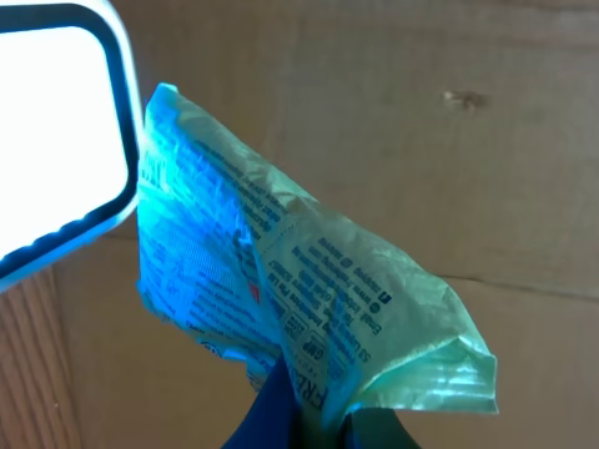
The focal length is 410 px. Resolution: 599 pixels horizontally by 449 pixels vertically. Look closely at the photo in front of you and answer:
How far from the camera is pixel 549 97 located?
7.39 inches

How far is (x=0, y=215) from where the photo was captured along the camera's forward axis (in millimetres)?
122

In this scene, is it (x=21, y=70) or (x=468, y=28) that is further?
(x=468, y=28)

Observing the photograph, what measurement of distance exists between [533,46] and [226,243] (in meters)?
0.176

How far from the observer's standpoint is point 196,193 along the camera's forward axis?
0.338 feet

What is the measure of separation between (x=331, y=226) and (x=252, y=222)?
0.70 inches

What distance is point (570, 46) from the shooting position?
0.179 m

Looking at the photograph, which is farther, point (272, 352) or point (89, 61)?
point (89, 61)

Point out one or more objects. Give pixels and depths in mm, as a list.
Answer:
- white scanner [20,139]: 121 mm
- cardboard wall [488,164]: 202 mm
- crinkled pale-green packet [302,299]: 83 mm

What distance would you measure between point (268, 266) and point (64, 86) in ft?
0.302

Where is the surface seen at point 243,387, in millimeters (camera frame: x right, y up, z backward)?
(-37, -110, -275)

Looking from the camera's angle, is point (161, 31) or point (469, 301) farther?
point (469, 301)

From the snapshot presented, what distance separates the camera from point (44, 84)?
0.122 metres

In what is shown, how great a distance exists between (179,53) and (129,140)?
7.9 centimetres

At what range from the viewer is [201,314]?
106 millimetres

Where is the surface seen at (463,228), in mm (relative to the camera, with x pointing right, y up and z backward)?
(90, -2, -216)

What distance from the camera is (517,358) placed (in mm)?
237

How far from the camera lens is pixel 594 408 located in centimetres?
24.1
